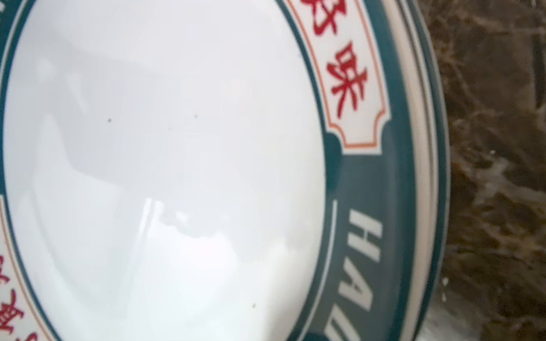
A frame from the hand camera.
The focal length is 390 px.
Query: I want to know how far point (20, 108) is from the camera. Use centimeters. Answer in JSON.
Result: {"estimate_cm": 16.0}
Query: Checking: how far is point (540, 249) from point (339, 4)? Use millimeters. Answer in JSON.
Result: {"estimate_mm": 72}
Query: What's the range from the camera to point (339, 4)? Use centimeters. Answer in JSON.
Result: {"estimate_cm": 7.4}
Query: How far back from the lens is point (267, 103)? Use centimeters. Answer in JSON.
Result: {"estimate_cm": 9.8}
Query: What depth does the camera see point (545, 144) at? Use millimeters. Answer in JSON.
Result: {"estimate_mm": 81}
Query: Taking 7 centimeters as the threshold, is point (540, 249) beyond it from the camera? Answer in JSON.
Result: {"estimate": true}
